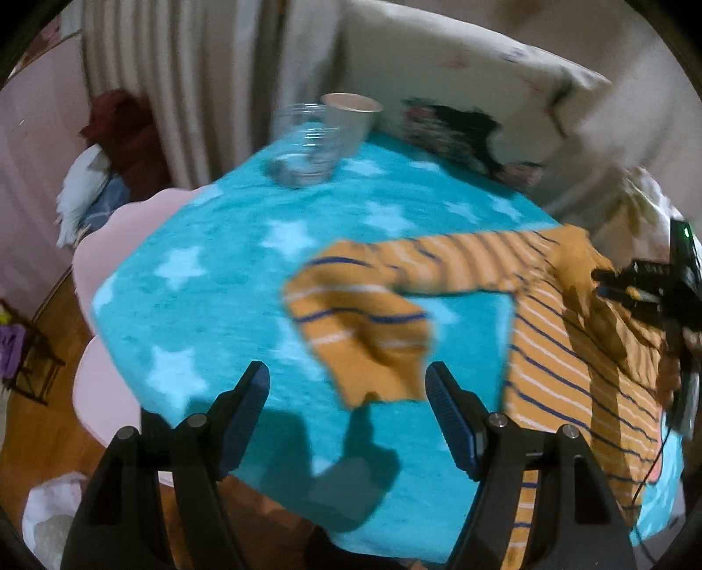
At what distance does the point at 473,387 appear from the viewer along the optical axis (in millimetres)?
202

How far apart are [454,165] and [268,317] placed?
36.7 cm

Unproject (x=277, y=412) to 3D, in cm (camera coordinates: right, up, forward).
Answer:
(-5.1, -8.6, 17.6)

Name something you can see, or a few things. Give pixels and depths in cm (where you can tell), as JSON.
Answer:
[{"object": "curtain", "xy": [175, 65]}, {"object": "cuff", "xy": [377, 355], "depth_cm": 18.8}, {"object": "mustard sweater", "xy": [566, 350], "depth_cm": 22.8}, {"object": "printed pillow", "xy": [474, 101], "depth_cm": 25.9}, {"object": "paper cup", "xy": [351, 114], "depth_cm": 28.9}, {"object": "glass jar", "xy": [307, 149]}]

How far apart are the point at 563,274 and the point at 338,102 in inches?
15.26

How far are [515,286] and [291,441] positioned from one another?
0.27 m

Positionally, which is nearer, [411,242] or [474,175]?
[411,242]

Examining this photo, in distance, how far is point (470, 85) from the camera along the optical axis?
0.24 m

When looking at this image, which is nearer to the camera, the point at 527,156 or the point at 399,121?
the point at 527,156

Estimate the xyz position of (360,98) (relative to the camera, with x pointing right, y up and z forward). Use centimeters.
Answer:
(1.8, 28.4, 31.7)

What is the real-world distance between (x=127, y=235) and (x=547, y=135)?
83.0 centimetres

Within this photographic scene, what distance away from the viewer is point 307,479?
0.15 m

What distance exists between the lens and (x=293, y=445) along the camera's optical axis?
16.5 cm

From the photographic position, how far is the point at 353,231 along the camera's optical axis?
0.904 ft

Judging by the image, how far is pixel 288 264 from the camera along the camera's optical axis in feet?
0.80

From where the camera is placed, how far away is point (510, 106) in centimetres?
23.9

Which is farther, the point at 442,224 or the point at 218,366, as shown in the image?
the point at 442,224

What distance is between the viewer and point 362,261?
0.18m
